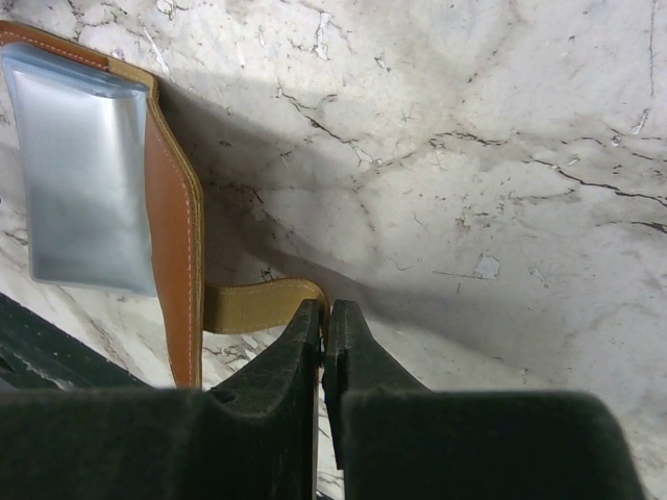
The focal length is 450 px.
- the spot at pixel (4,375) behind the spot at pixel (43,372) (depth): 5.7 cm.
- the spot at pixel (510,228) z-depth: 12.1 cm.
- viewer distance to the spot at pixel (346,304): 13.8 cm.
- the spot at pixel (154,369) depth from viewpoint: 26.8 cm.
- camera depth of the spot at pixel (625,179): 10.1 cm.
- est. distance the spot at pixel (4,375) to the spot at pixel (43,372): 9.3 cm.
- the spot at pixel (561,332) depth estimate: 12.6 cm.
